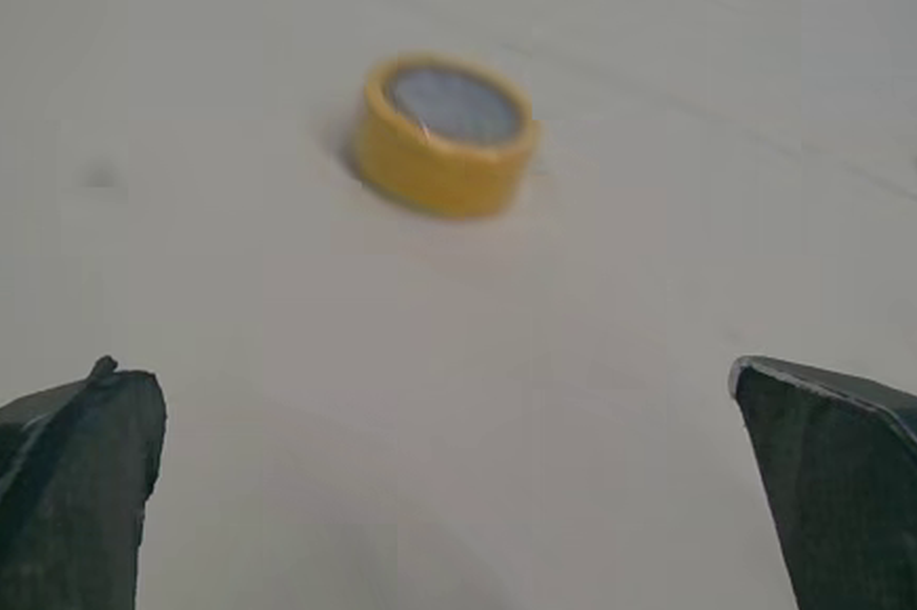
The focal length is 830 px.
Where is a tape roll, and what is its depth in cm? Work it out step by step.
Position in the image: (444, 131)
Opposite edges: (365, 107), (523, 164)
Apparent size = sqrt((523 - 365)**2 + (164 - 107)**2) = 168 px
Physical size ~ 4.3 cm
Distance from the camera = focal length * physical size / apparent size = 830 * 4.3 / 168 = 21.2 cm
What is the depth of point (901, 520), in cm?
6.8
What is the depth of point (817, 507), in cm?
8.2
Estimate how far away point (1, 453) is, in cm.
6.7
